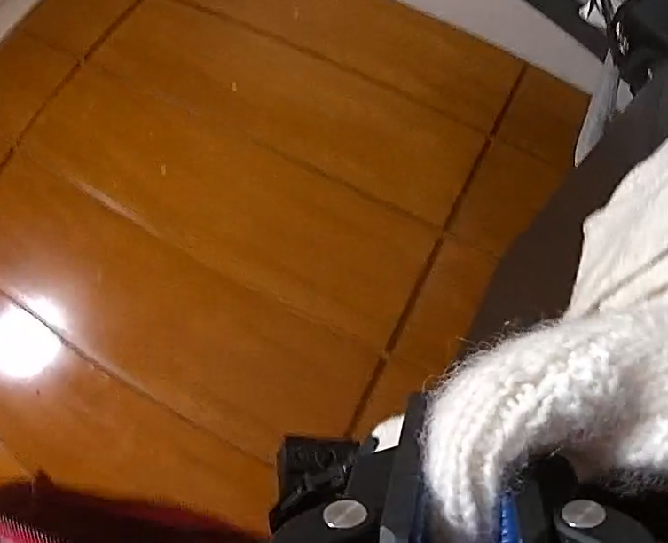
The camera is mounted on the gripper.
Tell me the distance from the camera to the point at x=48, y=262. Report lengths in centimeters. Round it. -> about 153 cm
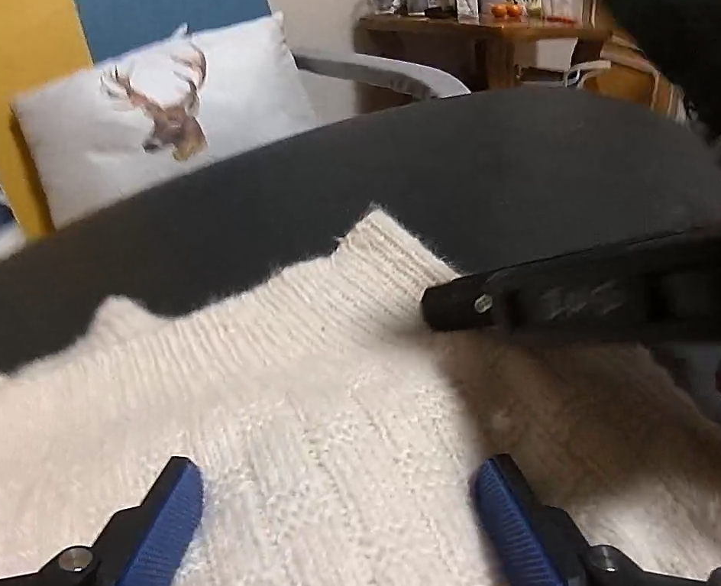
Tell me the distance from the camera to the point at x=193, y=493. Report lengths in centimeters. Round it. -> about 11 cm
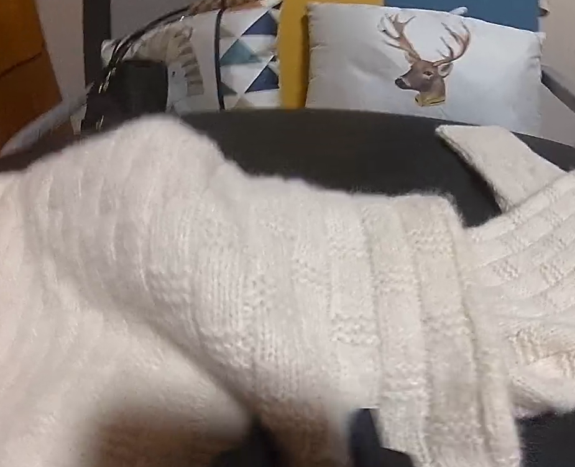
Tell me the distance from the camera to the point at x=243, y=390. Report lengths in centimeters. Round it. -> about 12 cm
